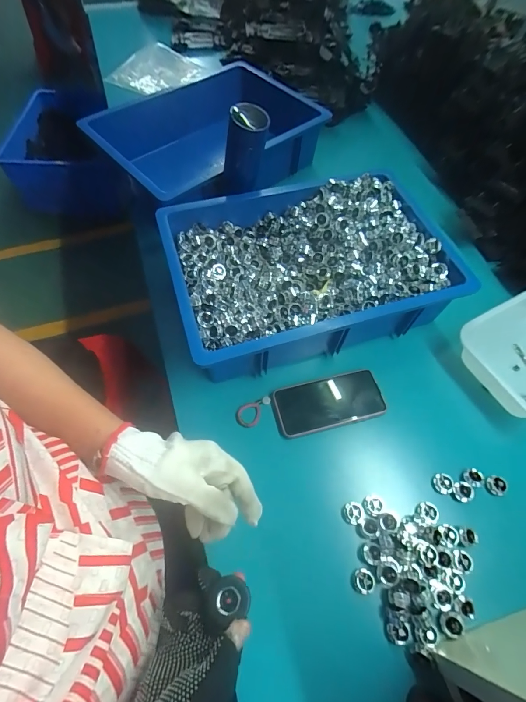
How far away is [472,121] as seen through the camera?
880mm

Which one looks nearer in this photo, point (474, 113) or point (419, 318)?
point (419, 318)

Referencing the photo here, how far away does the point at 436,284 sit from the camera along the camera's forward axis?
0.568 m

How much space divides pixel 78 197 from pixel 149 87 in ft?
3.098

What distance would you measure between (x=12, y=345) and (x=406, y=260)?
0.561 meters

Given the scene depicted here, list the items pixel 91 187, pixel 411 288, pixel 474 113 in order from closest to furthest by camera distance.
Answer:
pixel 411 288
pixel 474 113
pixel 91 187

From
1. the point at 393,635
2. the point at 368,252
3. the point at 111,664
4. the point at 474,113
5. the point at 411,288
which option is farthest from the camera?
the point at 474,113

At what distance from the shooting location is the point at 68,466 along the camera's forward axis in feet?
1.013

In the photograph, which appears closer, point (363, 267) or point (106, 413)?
point (106, 413)

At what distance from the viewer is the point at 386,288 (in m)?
0.566

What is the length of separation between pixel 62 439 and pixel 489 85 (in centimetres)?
117.9

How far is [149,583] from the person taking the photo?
33.0 centimetres

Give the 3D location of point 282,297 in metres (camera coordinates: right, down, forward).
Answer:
(0.031, -0.085, 0.553)

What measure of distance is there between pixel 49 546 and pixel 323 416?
383mm

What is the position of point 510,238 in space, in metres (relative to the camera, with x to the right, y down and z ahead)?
(0.540, -0.245, 0.758)

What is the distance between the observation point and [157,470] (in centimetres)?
31.5

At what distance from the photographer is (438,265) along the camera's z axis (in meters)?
0.589

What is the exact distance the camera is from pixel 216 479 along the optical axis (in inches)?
13.50

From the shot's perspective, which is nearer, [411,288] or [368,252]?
[411,288]

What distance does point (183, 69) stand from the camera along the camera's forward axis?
1.167m

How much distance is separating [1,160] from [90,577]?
2199 millimetres

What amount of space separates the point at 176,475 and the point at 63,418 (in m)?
0.119

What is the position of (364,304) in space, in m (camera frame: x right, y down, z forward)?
(0.165, -0.075, 0.561)
